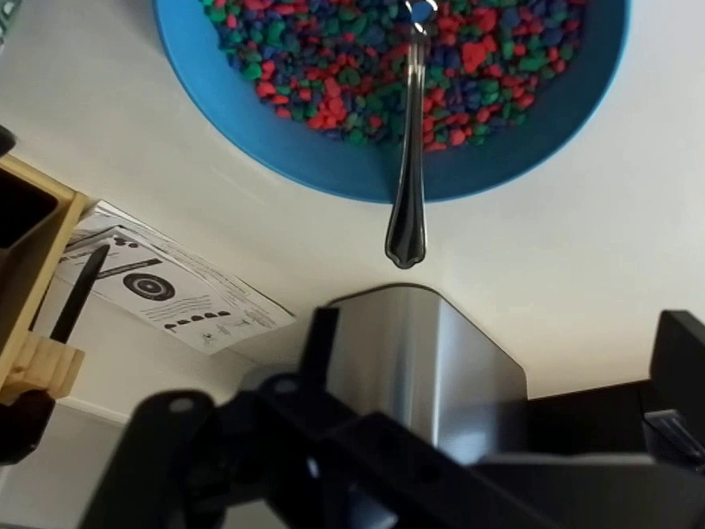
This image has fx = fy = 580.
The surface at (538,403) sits 665mm from the camera.
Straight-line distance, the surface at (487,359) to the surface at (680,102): 301mm.
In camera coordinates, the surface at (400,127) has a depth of 284mm.
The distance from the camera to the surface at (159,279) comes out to 509mm.
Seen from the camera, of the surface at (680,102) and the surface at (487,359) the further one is the surface at (487,359).
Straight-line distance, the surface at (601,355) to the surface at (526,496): 517mm.
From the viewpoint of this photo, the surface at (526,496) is 86mm away.
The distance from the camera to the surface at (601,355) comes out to 552mm.
